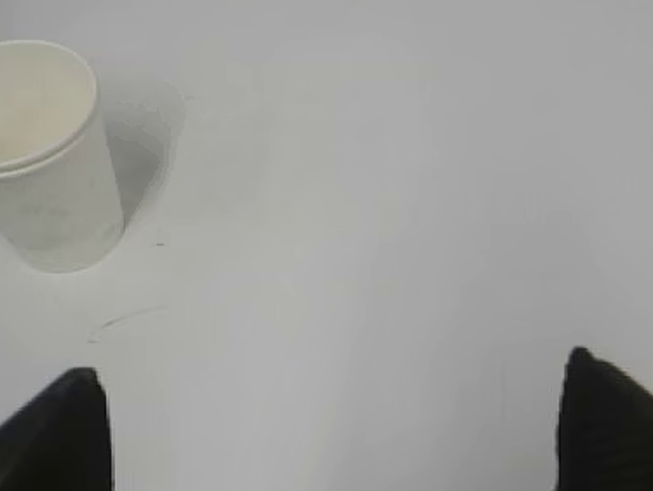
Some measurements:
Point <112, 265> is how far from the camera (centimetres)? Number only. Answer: 40.7
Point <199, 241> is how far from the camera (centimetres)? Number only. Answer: 41.3
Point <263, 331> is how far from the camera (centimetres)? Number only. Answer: 38.3
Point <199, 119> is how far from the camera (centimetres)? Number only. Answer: 45.9
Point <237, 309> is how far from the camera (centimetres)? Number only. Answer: 39.0
